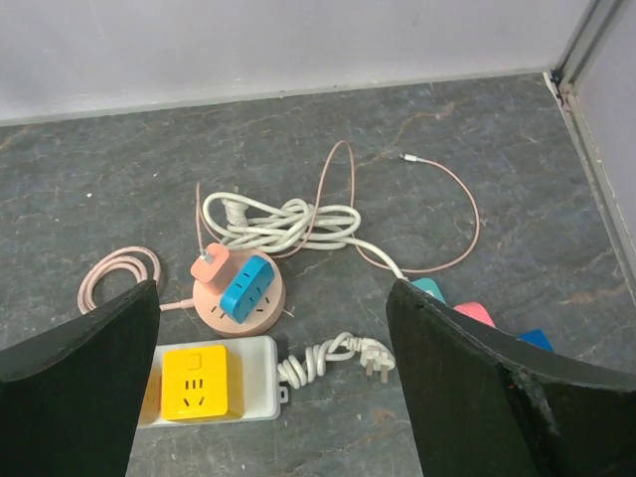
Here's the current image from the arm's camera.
closer to camera (pixel (x=583, y=347) vs pixel (x=612, y=134))	Pixel (x=583, y=347).
viewer distance to pixel (x=69, y=435)	8.1 centimeters.
pixel (x=200, y=178) depth value	57.3 centimeters.
viewer distance to pixel (x=198, y=193)	55.7 centimeters.
range to pixel (x=239, y=355)	42.8 centimeters.
pixel (x=121, y=370) depth estimate	10.8 centimeters.
